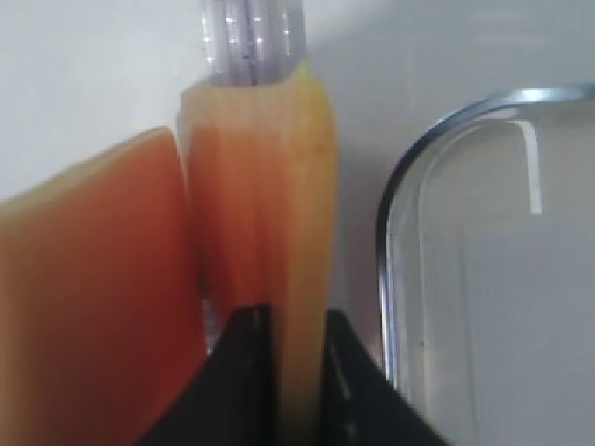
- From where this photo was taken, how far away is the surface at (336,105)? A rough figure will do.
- The surface at (336,105) sits about 7 inches away.
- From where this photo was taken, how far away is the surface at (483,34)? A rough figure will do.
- The surface at (483,34) sits about 6 inches away.
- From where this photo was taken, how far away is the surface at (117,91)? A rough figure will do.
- The surface at (117,91) sits about 7 inches away.
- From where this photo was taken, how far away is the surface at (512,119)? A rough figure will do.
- The surface at (512,119) sits about 7 inches away.
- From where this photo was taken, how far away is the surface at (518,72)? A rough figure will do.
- The surface at (518,72) sits about 6 inches away.
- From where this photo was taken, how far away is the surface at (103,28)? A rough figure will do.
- The surface at (103,28) sits about 6 inches away.
